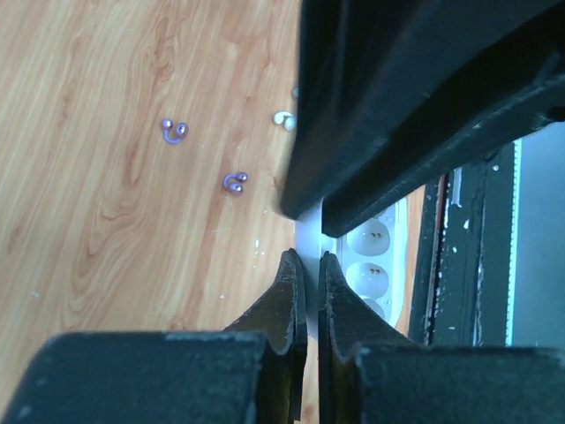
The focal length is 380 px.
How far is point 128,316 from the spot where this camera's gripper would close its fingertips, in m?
0.314

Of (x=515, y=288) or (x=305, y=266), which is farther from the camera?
(x=515, y=288)

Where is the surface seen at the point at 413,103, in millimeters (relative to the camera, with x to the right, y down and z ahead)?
(32, -27, 91)

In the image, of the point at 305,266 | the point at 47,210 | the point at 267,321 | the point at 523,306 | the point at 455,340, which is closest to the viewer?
the point at 267,321

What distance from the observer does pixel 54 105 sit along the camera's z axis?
421mm

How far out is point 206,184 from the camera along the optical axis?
0.444 m

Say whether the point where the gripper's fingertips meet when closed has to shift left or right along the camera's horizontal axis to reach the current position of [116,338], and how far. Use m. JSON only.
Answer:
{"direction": "left", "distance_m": 0.027}

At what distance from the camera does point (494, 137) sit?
100 millimetres

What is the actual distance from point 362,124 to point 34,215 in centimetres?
40.0

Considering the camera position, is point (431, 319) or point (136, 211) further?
point (431, 319)

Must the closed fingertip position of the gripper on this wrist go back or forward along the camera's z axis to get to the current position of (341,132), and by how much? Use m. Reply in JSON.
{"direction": "back", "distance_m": 0.041}

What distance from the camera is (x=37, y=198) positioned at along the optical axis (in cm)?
40.1

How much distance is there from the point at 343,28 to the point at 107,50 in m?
0.418

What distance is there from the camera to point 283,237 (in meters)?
0.456

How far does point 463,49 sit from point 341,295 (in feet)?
0.212

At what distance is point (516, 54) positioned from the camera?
0.085 meters

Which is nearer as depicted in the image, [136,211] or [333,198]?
[333,198]

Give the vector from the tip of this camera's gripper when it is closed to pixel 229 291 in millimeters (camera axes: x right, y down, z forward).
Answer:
(-70, 70, 280)

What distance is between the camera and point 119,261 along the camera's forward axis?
408 mm

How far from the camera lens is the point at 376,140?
0.101 metres

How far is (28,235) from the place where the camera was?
1.288 ft

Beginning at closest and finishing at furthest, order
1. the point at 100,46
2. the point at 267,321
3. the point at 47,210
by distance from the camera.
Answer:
the point at 267,321 < the point at 47,210 < the point at 100,46

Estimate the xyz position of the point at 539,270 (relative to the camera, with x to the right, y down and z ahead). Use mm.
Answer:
(388, 89, 539)

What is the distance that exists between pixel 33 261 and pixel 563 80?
0.440 metres

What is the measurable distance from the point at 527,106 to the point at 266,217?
375mm

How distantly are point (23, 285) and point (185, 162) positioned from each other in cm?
19.6

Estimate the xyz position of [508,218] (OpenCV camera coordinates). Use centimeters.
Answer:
(33.9, 1.0, 54.1)
